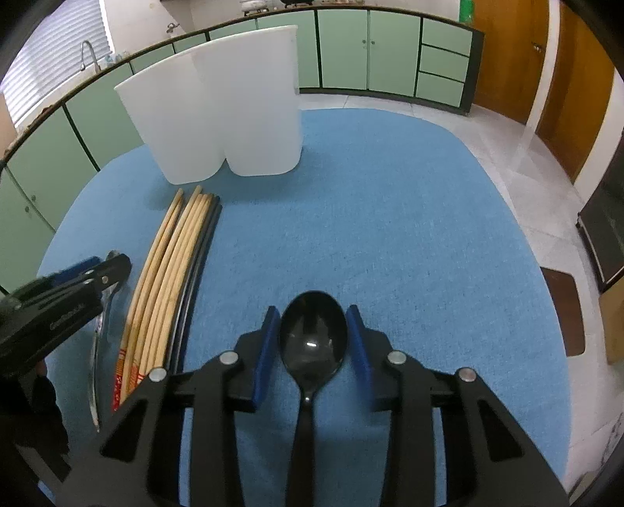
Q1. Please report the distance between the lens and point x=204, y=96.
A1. From the lens, point x=204, y=96 is about 13.6 cm away.

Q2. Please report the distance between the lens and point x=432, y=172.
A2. From the lens, point x=432, y=172 is about 19.4 cm away.

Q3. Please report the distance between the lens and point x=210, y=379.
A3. From the lens, point x=210, y=379 is about 6.6 cm away.

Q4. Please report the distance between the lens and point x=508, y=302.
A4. From the lens, point x=508, y=302 is about 12.0 cm away.

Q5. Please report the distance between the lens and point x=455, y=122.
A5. From the lens, point x=455, y=122 is about 127.4 cm away.

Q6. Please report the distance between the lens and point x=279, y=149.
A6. From the lens, point x=279, y=149 is about 18.0 cm away.

